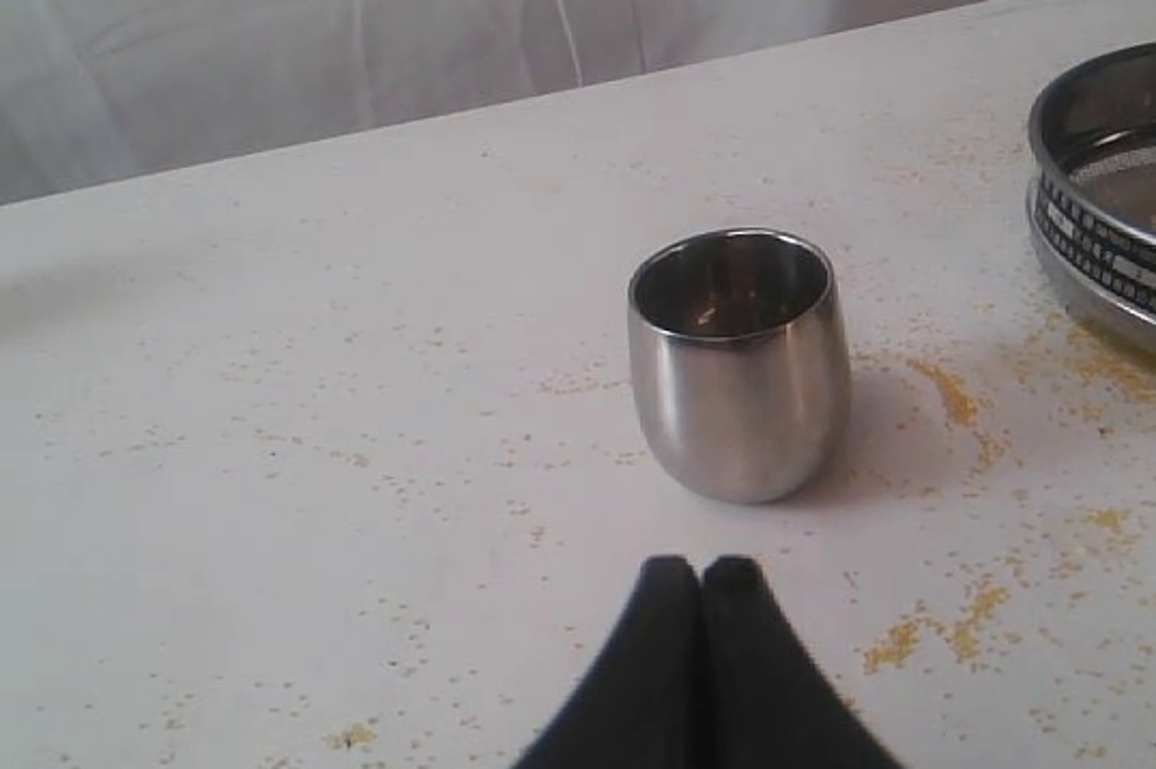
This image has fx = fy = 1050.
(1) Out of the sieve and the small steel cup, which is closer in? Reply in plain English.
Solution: The small steel cup is closer.
